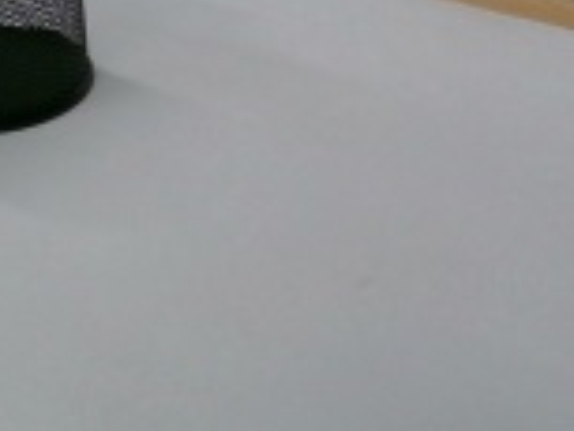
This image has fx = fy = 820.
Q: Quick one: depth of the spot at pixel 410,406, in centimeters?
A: The spot at pixel 410,406 sits about 21.6 centimetres away.
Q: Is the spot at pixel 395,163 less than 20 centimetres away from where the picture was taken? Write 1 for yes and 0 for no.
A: 0
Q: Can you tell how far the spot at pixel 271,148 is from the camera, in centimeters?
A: 30.7 centimetres or so.
